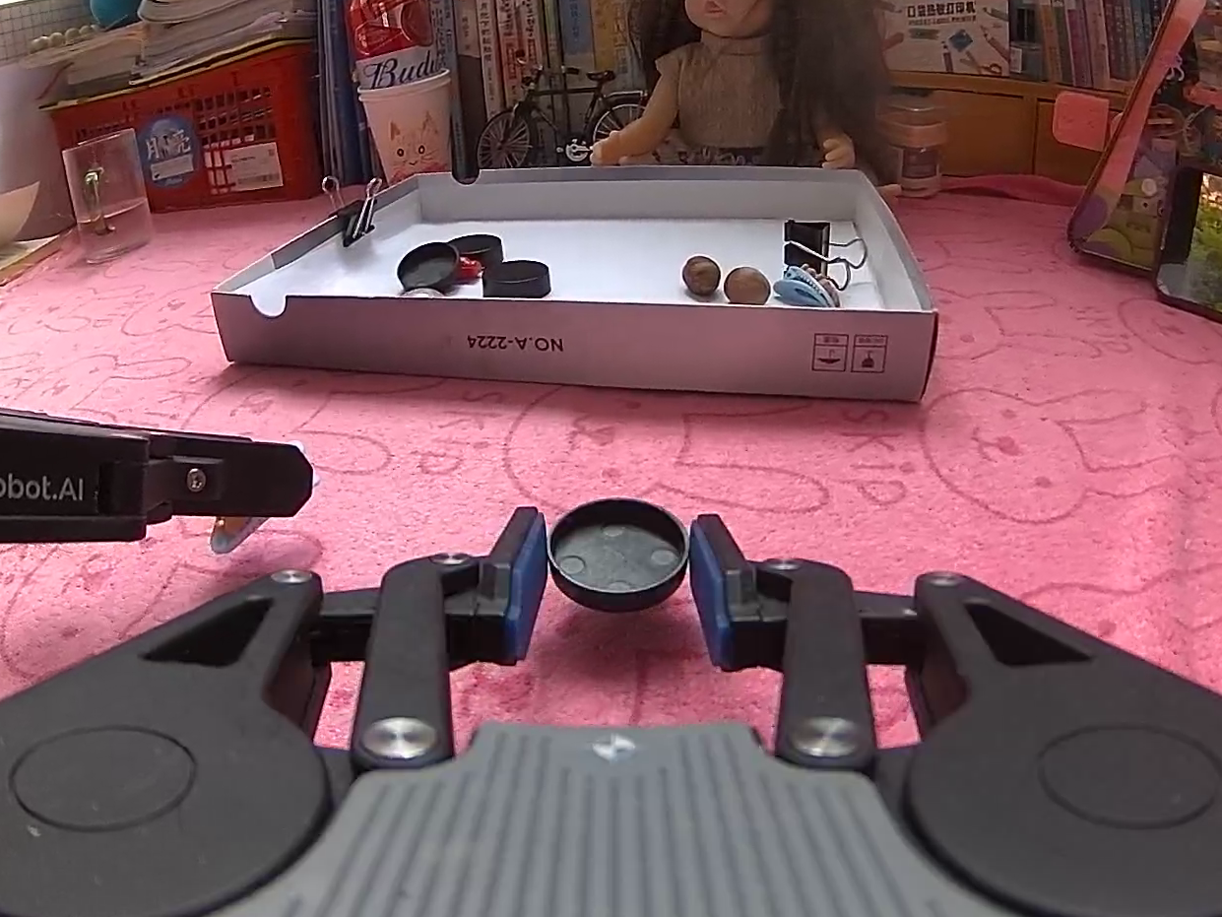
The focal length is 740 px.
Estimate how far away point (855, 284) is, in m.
0.353
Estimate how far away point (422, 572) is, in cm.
9.3
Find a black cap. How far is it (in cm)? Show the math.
Pixel: (513, 276)
Endpoints: (482, 279), (549, 279)
Size in pixels = 549 - 482 = 67 px
Actual size: about 3.3 cm
Distance from the camera = focal length * actual size / size in pixels = 740 * 3.3 / 67 = 36.4 cm
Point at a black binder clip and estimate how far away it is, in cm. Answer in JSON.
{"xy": [354, 214], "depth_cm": 40.9}
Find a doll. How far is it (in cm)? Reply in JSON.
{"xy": [753, 28], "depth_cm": 46.0}
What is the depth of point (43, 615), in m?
0.162
